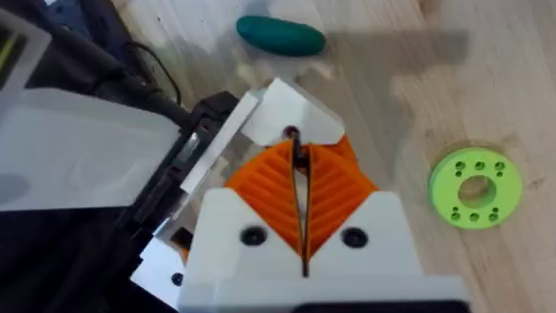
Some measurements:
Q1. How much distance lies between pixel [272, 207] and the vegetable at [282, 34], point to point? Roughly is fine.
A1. about 249 mm

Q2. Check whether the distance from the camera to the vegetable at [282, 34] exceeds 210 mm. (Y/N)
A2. Y

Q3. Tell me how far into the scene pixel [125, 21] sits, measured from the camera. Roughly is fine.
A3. about 391 mm

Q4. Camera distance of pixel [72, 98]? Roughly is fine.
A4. about 165 mm

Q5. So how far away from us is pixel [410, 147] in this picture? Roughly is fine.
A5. about 374 mm

